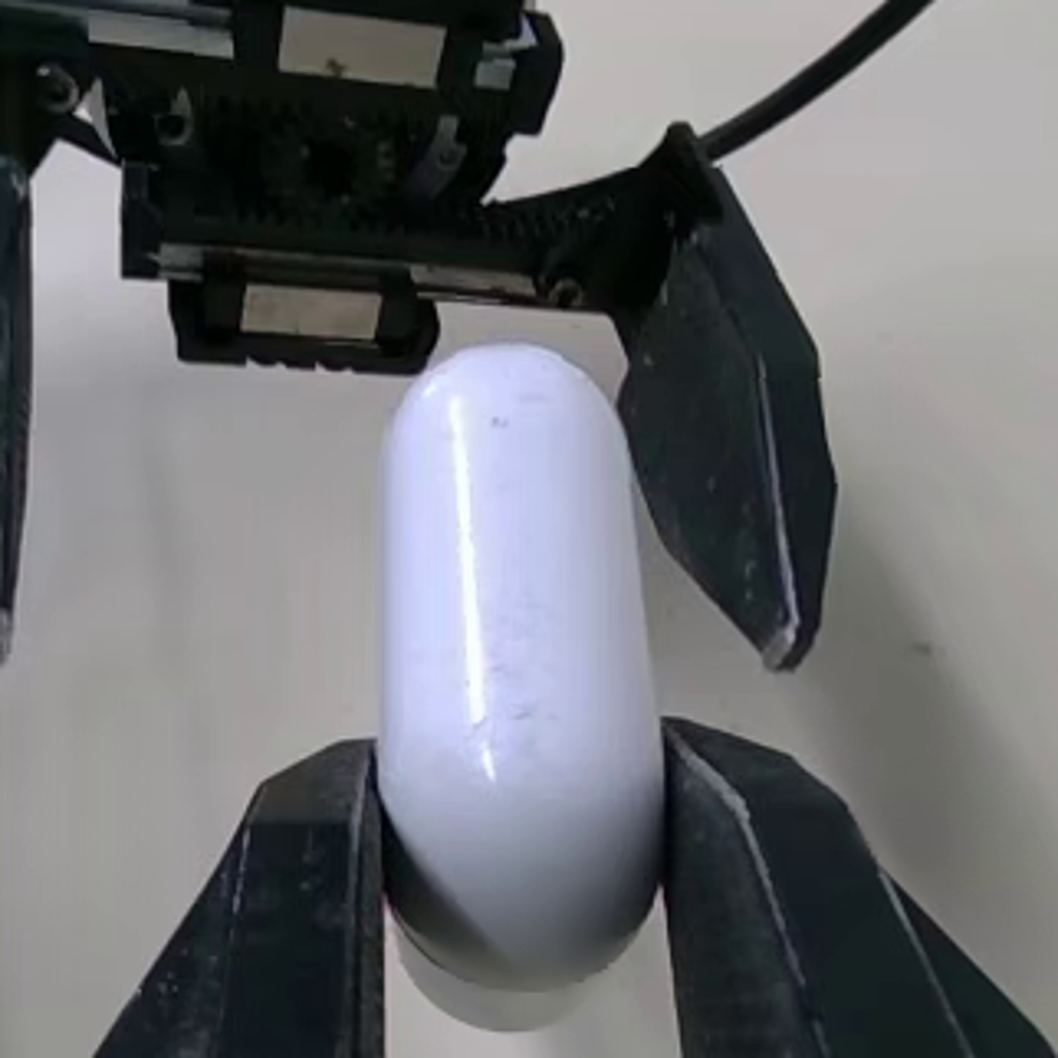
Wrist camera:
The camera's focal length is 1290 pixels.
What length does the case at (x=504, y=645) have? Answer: About 5.4 cm
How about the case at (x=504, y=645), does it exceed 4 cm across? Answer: Nope
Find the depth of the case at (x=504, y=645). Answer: About 9.0 cm
